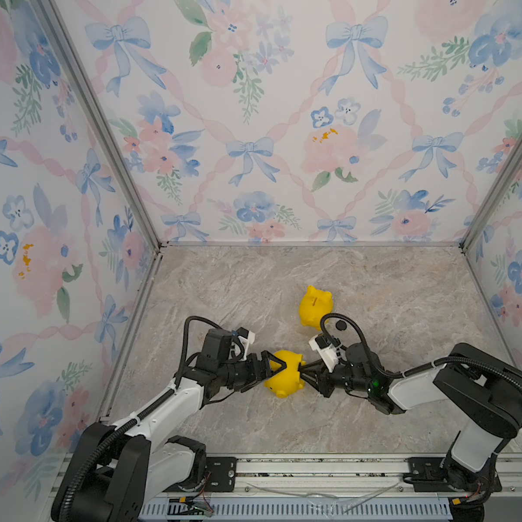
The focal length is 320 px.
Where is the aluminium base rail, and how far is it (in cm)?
(300, 481), 75.2 cm
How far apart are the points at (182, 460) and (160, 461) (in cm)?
6.9
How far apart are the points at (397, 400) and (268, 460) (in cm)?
35.6
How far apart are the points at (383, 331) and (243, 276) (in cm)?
50.4
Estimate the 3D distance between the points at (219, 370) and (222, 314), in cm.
33.3
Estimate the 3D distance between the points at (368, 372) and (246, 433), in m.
0.358
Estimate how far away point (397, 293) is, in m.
1.098
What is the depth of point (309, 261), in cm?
118.6
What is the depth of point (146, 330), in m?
1.016
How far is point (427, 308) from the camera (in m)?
1.061
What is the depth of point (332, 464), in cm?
78.1
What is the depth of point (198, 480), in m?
0.677
